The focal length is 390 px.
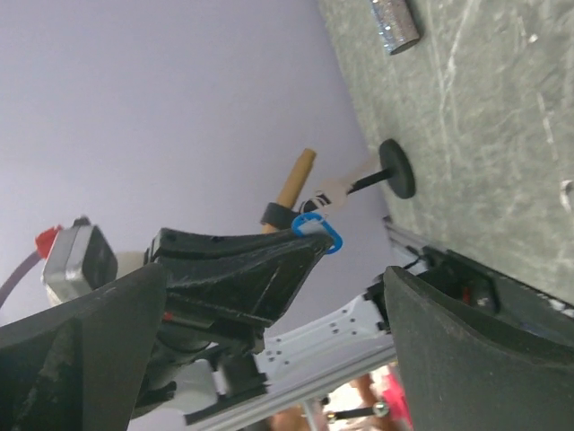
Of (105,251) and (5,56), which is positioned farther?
(5,56)

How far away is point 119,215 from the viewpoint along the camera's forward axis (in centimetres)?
84.3

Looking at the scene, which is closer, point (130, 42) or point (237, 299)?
point (237, 299)

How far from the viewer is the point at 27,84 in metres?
0.79

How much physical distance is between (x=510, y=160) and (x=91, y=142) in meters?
0.77

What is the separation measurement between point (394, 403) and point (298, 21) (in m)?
1.34

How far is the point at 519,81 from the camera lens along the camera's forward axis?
1.101 feet

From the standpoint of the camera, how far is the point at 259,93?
82.7cm

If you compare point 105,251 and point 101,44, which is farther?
point 101,44

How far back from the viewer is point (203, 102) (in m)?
0.82

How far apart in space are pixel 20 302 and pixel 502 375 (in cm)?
102.5

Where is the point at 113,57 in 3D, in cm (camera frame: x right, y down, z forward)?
(-35.4, -32.3, 79.1)

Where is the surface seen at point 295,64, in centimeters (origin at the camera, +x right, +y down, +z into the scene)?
(1.8, -32.1, 82.3)

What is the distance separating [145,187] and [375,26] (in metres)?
0.56

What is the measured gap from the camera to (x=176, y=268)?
0.26 metres

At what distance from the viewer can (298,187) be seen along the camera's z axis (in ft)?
2.25

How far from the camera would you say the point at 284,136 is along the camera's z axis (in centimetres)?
84.6

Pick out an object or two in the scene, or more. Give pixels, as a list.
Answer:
- keyring (336, 240)
